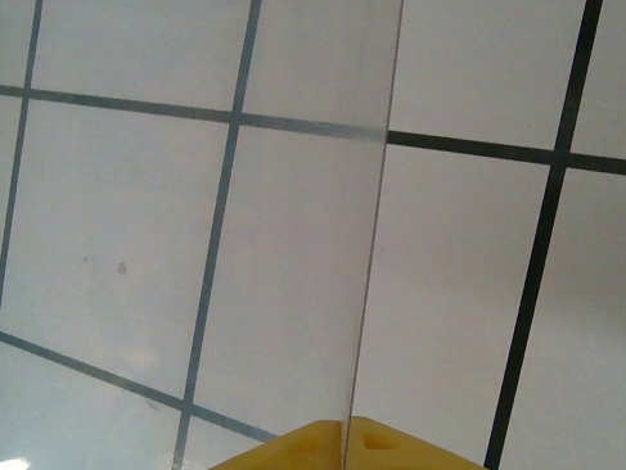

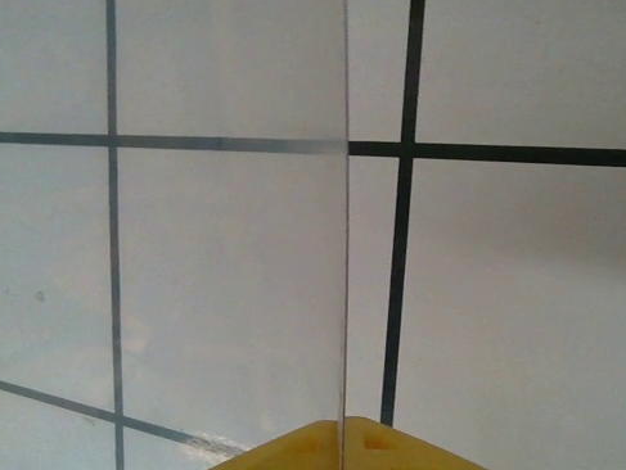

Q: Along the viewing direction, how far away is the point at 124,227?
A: 17.3 cm.
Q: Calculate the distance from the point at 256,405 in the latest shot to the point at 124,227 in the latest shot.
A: 7.4 cm.
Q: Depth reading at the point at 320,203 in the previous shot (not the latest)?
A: 15.1 cm.
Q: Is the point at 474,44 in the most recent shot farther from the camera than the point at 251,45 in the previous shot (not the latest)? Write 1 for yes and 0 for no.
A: 0
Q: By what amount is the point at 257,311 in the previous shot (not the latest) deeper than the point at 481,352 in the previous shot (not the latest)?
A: 2.4 cm.
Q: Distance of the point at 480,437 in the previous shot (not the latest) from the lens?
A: 13.6 cm.
